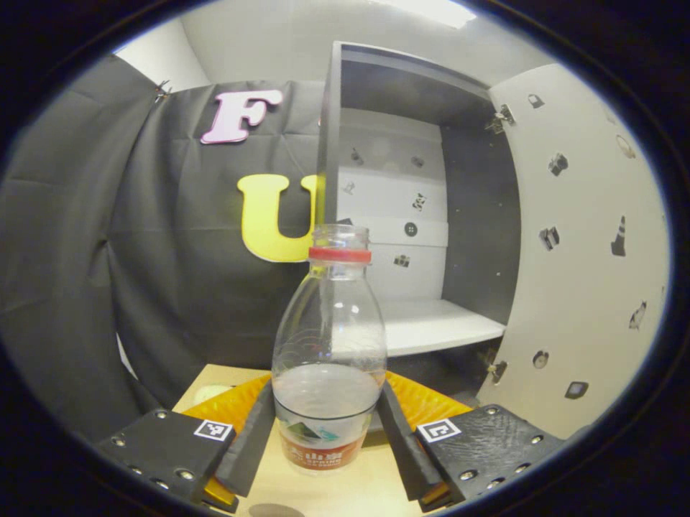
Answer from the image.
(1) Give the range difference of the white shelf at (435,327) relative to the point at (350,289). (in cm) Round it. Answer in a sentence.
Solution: The depth of the white shelf at (435,327) exceeds that of the point at (350,289) by 31 centimeters.
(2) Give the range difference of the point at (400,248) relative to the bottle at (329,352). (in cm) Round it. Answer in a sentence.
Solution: The depth of the point at (400,248) exceeds that of the bottle at (329,352) by 52 centimeters.
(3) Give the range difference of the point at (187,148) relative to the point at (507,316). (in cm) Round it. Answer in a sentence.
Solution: The depth of the point at (187,148) exceeds that of the point at (507,316) by 21 centimeters.
